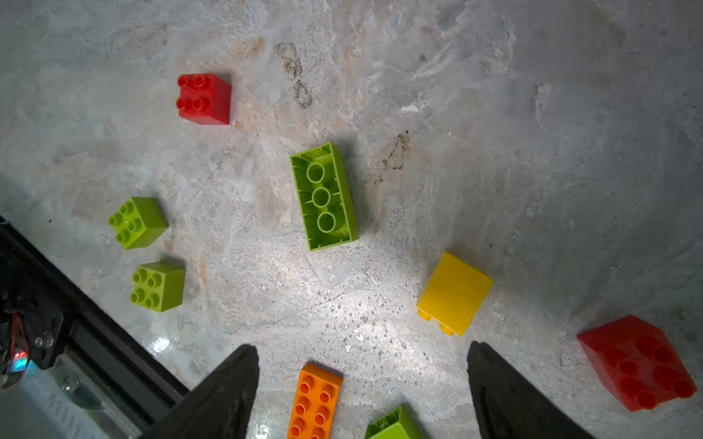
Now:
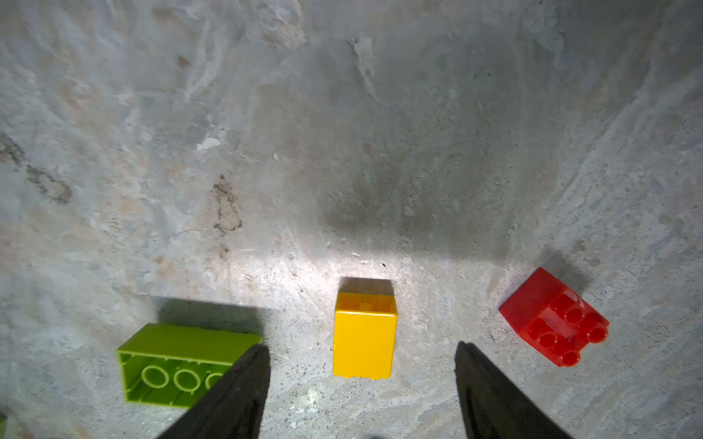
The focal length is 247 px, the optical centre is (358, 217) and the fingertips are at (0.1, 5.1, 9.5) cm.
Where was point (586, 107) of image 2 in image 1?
out of view
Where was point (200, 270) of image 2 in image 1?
[355, 186]
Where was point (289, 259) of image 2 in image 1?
[420, 207]
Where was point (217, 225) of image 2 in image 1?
[385, 161]
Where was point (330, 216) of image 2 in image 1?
[466, 189]
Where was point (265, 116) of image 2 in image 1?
[456, 106]
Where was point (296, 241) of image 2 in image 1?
[433, 196]
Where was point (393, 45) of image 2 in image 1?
[566, 96]
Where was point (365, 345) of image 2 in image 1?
[455, 294]
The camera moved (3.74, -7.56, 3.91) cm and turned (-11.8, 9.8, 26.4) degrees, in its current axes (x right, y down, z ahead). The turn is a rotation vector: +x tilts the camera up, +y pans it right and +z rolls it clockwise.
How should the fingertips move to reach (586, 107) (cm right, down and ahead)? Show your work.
Match in image 1: out of view, so can't triangulate
Depth ≈ 11.5 cm
Right of the camera ≈ 10.7 cm
Down from the camera ≈ -4.8 cm
From the fingertips = (right, down, depth) - fingertips = (10.7, -4.8, 11.5) - (0.1, 5.1, 9.5) = (10.6, -9.9, 2.0) cm
Would the fingertips close on that exact spot? no
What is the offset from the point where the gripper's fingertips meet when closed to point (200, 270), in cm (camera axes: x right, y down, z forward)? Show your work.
Match in image 1: (355, 186)
Lens distortion: small
Without the rotation = (355, 186) rotated by (11.8, -9.8, -26.4) degrees = (286, 148)
Parallax in y = 148 - 270 = -122 px
Pixels from centre = 148 - 217 = -69 px
Depth = (focal length * move down - pixels from centre * move ahead) / parallax = (247 * (-7.56) - (-69) * 3.91) / (-122) = (-1867.32 - (-269.79)) / (-122) = -1597.53 / (-122) = 13.1 cm
Right of the camera = (x - centre x) * depth / focal length = (200 - 358) * 13.1 / 247 = -8.4 cm
Down from the camera = (y - centre y) * depth / focal length = (270 - 217) * 13.1 / 247 = 2.8 cm
From the fingertips = (right, down, depth) - fingertips = (-8.4, 2.8, 13.1) - (0.1, 5.1, 9.5) = (-8.5, -2.3, 3.6) cm
Would the fingertips close on that exact spot? no
